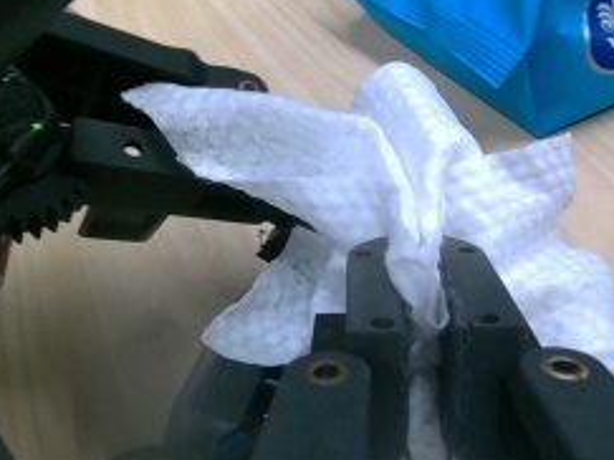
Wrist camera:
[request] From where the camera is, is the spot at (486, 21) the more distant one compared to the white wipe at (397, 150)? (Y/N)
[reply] Y.
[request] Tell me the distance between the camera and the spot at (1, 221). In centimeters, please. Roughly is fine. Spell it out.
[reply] Ten centimetres.
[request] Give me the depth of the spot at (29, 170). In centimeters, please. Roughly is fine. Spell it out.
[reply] Ten centimetres.
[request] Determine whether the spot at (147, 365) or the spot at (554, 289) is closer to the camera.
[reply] The spot at (554, 289).
